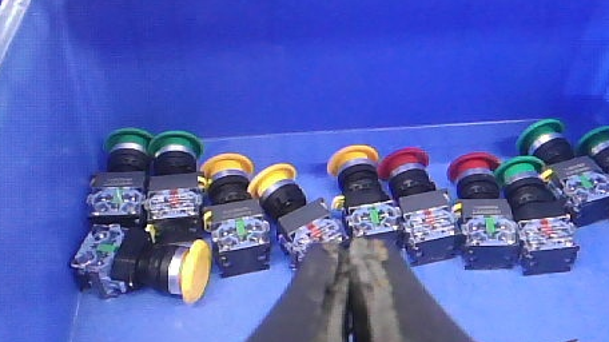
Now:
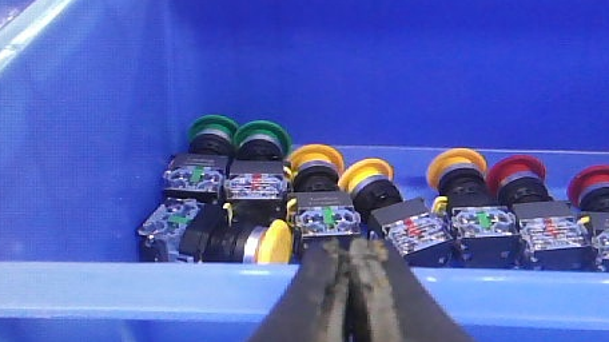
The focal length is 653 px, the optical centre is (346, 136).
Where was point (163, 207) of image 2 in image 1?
[91, 236]
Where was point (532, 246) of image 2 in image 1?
[413, 238]
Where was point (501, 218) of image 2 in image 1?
[389, 212]
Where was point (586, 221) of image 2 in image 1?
[459, 208]
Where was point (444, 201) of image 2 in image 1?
[341, 199]
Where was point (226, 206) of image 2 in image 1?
[148, 228]
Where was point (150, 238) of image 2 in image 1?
[82, 268]
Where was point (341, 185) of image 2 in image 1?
[251, 191]
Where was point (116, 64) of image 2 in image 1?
[29, 132]
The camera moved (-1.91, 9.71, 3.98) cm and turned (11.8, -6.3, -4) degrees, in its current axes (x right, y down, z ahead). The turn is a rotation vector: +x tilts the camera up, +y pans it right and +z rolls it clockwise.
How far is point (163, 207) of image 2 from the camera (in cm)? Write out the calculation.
Match in image 1: (91, 236)
Lens distortion: small
Without the rotation = (91, 236) rotated by (-11.8, 6.3, 4) degrees = (149, 357)
Disparity in y = 357 - 207 = 150 px
Pixels from centre = 357 - 136 = 221 px
Depth = (focal length * move down - pixels from centre * move ahead) / disparity = (653 * 9.71 - 221 * 3.98) / 150 = (6340.63 - 879.58) / 150 = 5461.05 / 150 = 36.4 cm
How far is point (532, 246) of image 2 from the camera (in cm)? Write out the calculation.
Match in image 1: (413, 238)
Lens distortion: small
Without the rotation = (413, 238) rotated by (-11.8, 6.3, 4) degrees = (480, 393)
Disparity in y = 393 - 246 = 147 px
Pixels from centre = 393 - 136 = 257 px
Depth = (focal length * move down - pixels from centre * move ahead) / disparity = (653 * 9.71 - 257 * 3.98) / 147 = (6340.63 - 1022.86) / 147 = 5317.77 / 147 = 36.2 cm
